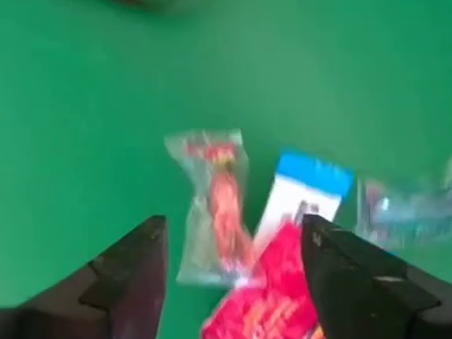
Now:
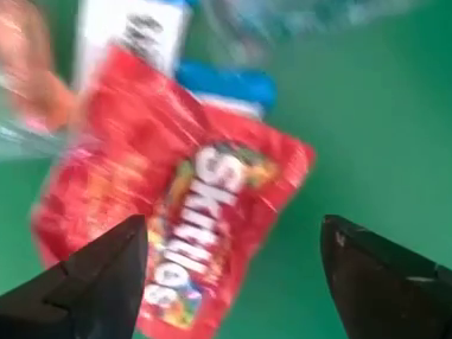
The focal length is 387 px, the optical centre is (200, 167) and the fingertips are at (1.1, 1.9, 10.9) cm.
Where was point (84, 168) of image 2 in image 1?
[247, 297]
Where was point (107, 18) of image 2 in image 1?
[285, 200]
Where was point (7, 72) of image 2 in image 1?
[216, 225]
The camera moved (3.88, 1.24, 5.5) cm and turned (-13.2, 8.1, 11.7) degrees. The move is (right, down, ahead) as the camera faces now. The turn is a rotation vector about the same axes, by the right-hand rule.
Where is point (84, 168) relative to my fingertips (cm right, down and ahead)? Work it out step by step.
In image 1: (247, 297)
Lens distortion: small
With the camera's turn undone = (247, 297) rotated by (13.2, -8.1, -11.7) degrees = (206, 197)
Shift in x = 206 - 84 = 122 px
Pixels from centre = 206 - 200 = 6 px
Depth = (focal length * move right - pixels from centre * move ahead) / shift = (387 * 3.88 - 6 * 5.5) / 122 = (1501.56 - 33) / 122 = 1468.56 / 122 = 12.0 cm
Right of the camera = (x - centre x) * depth / focal length = (84 - 200) * 12.0 / 387 = -3.6 cm
Down from the camera = (y - centre y) * depth / focal length = (168 - 167) * 12.0 / 387 = 0.0 cm
From the fingertips = (right, down, depth) - fingertips = (-3.6, 0.0, 12.0) - (1.1, 1.9, 10.9) = (-4.7, -1.9, 1.1) cm
Between the fingers? no
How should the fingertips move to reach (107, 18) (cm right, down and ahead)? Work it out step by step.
In image 1: (285, 200)
Lens distortion: small
With the camera's turn undone = (285, 200) rotated by (13.2, -8.1, -11.7) degrees = (226, 99)
Shift in x = 226 - 107 = 119 px
Pixels from centre = 226 - 200 = 26 px
Depth = (focal length * move right - pixels from centre * move ahead) / shift = (387 * 3.88 - 26 * 5.5) / 119 = (1501.56 - 143) / 119 = 1358.56 / 119 = 11.4 cm
Right of the camera = (x - centre x) * depth / focal length = (107 - 200) * 11.4 / 387 = -2.7 cm
Down from the camera = (y - centre y) * depth / focal length = (18 - 167) * 11.4 / 387 = -4.4 cm
From the fingertips = (right, down, depth) - fingertips = (-2.7, -4.4, 11.4) - (1.1, 1.9, 10.9) = (-3.8, -6.3, 0.5) cm
Between the fingers? no
